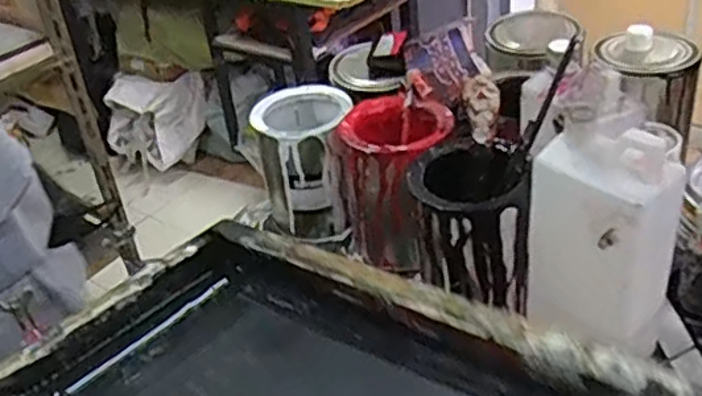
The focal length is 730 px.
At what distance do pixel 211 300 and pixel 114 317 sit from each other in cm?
10.3

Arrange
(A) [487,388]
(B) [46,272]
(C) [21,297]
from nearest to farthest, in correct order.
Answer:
(A) [487,388] < (C) [21,297] < (B) [46,272]

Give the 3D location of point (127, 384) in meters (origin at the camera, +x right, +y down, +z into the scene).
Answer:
(-0.212, 0.177, 0.697)

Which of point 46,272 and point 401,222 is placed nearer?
point 401,222

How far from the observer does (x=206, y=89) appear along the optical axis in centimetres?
272.8

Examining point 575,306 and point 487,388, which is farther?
point 575,306

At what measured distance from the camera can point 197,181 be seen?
8.886 feet

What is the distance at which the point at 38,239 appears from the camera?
2.764ft

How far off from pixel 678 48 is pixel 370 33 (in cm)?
168.4

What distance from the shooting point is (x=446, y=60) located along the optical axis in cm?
80.1

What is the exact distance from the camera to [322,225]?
82.6cm

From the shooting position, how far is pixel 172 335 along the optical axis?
0.749 metres

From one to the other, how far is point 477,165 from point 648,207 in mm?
184

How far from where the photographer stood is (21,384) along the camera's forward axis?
0.660 meters

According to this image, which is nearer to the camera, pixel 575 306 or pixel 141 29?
pixel 575 306

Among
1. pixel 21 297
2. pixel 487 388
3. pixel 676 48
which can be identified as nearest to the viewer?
pixel 487 388

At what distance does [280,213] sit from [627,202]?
44.2 centimetres

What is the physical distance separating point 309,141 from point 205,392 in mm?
284

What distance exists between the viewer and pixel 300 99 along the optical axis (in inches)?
33.34

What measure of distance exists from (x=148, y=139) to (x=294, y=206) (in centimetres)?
196.0

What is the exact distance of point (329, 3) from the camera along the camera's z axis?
5.917 ft

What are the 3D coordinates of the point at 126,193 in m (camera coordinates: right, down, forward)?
(-0.830, -0.017, 2.709)

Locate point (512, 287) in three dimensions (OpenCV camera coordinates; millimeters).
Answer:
(140, 77, 638)
